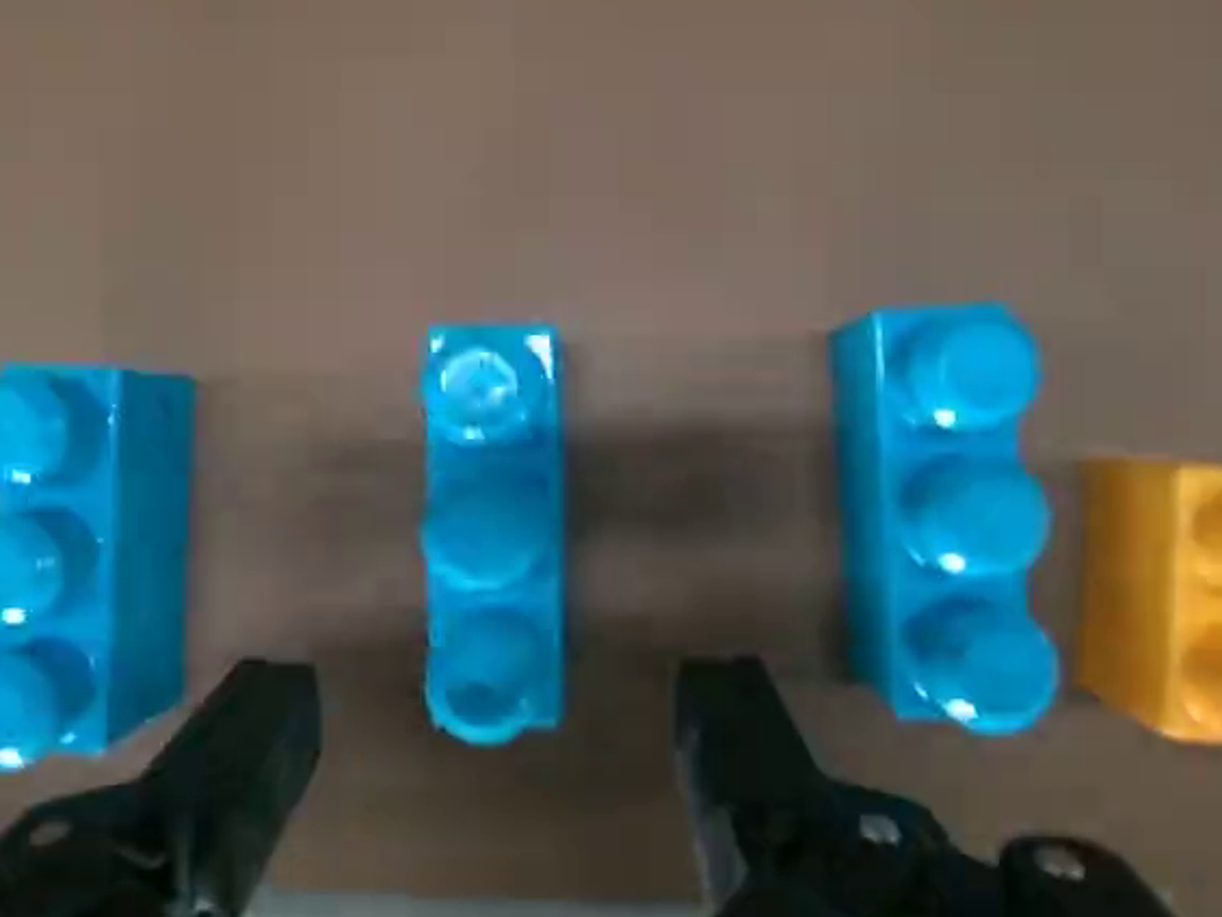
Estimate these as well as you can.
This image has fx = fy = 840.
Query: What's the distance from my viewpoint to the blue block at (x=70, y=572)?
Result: 7.6 inches
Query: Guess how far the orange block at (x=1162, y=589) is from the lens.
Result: 7.6 inches
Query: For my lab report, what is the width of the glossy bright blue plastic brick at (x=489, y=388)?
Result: 1.2 inches
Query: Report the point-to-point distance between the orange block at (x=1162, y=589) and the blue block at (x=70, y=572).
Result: 10.0 inches
